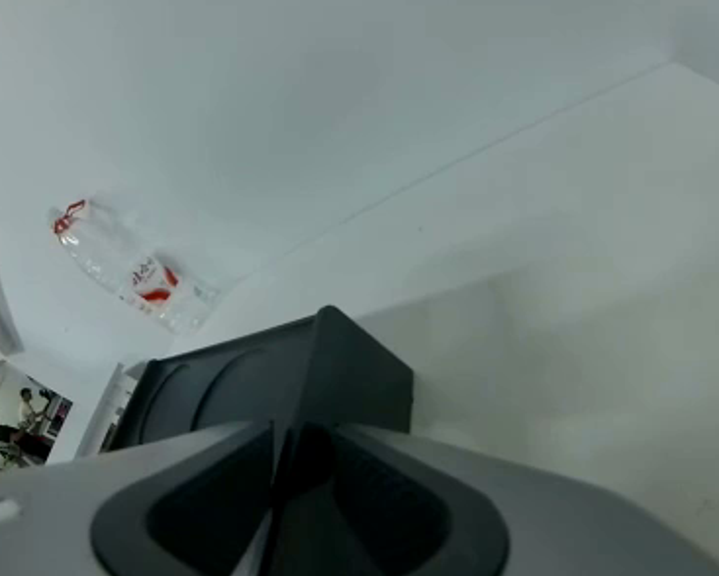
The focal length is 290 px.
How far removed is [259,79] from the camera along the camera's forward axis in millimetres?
226

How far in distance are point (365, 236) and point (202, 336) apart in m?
0.298

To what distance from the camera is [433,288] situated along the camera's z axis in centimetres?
20.6

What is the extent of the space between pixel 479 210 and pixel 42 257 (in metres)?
0.854

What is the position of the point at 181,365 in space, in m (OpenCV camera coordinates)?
(-0.134, 0.061, 0.197)

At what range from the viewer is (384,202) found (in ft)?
1.025

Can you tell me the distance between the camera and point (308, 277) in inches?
12.50

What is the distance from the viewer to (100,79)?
0.201 m

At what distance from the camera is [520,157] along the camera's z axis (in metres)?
0.228

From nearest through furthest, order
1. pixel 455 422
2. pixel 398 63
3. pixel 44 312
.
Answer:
pixel 455 422 < pixel 398 63 < pixel 44 312

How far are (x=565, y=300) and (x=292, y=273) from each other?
273mm

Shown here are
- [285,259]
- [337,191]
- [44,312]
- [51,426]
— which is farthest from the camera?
[51,426]

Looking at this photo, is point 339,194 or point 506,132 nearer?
point 506,132

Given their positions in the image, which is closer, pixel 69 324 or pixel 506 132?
pixel 506 132

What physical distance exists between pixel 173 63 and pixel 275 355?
28.8cm

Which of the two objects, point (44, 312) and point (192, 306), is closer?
point (192, 306)

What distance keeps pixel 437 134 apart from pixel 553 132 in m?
0.102

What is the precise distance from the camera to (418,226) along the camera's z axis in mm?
256

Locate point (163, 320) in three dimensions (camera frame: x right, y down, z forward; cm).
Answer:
(-30.3, 5.3, 39.7)

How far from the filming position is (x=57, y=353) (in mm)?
865

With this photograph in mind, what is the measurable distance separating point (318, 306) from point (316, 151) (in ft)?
0.515

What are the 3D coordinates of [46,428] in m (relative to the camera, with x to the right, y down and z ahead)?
(-2.951, 1.426, 1.741)

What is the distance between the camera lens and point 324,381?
12.5cm
